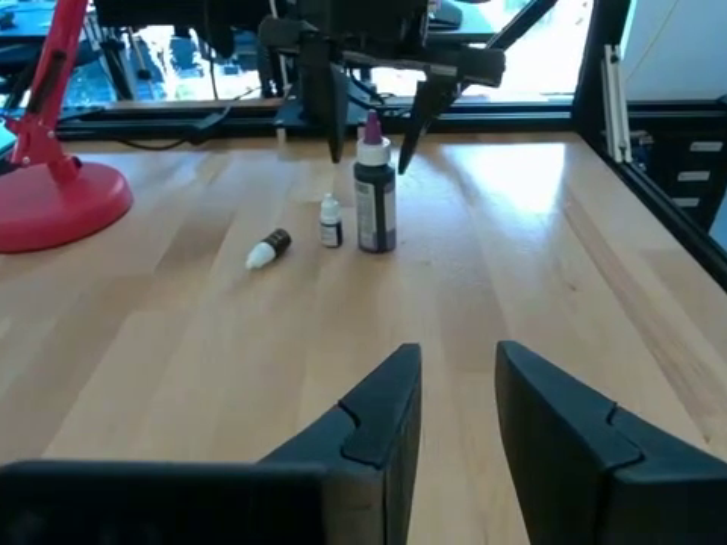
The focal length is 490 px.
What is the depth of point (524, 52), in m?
0.69
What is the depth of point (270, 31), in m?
0.36
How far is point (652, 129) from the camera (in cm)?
67.5
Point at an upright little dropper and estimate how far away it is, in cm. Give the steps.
Location: (330, 223)
Opposite edges: (331, 194), (331, 247)
Apparent span = 247 - 194 = 53 px
Actual span: about 4.7 cm
Depth = focal length * actual span / apparent span = 490 * 4.7 / 53 = 43.5 cm
